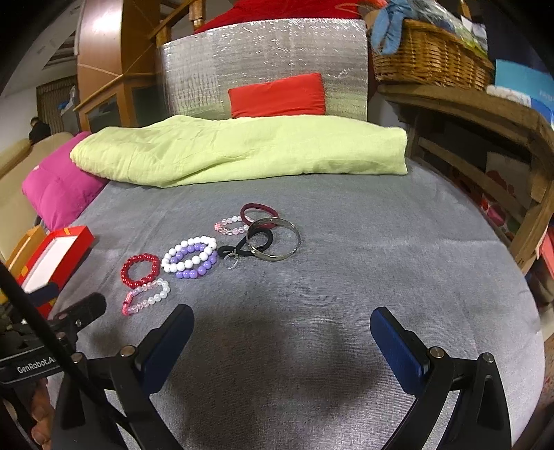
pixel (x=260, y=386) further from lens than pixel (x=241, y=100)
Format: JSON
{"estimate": false}
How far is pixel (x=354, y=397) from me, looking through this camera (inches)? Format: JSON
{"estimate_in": 4.5}
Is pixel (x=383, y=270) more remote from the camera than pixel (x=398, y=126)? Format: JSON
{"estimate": false}
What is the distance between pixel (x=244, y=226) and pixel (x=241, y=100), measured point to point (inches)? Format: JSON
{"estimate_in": 30.9}
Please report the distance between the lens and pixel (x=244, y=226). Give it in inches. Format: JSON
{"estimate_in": 10.5}
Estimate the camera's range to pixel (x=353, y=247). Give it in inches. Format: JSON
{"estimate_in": 9.4}
